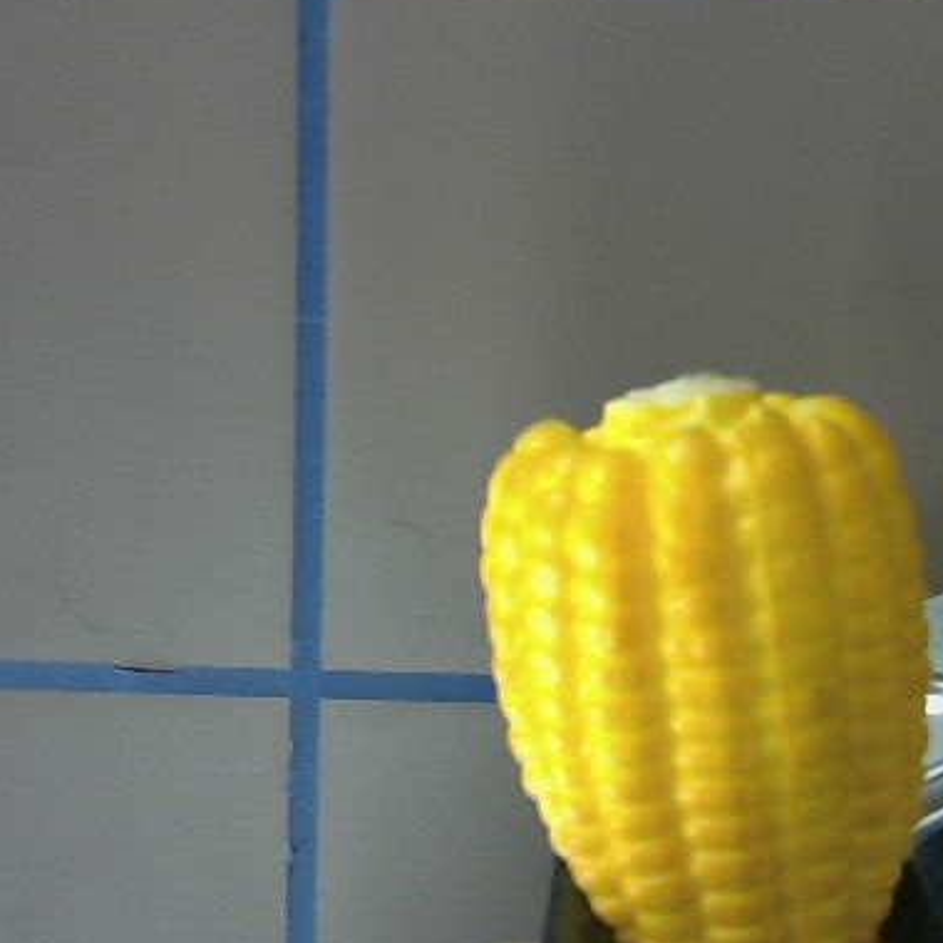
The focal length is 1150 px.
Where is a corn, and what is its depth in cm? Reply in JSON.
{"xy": [706, 559], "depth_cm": 11.8}
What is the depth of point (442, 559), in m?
0.381
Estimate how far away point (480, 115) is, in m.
0.366
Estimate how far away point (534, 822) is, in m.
0.390
